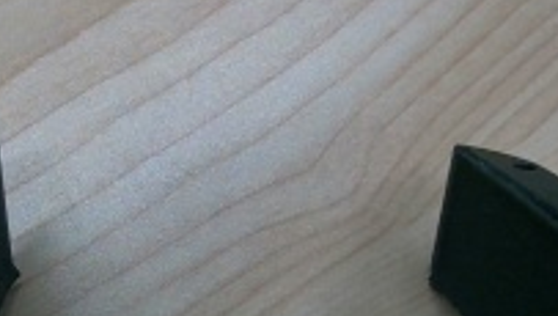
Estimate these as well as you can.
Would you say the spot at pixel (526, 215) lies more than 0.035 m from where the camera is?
yep

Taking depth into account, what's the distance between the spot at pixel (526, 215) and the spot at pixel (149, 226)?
0.061 m

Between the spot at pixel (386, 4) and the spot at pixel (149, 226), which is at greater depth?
the spot at pixel (386, 4)

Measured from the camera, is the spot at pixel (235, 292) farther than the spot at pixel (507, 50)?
nope

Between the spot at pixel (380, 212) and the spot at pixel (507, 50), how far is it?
0.050 m

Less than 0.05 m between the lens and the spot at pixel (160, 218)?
nope

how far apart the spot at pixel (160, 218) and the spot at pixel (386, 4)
0.071 m

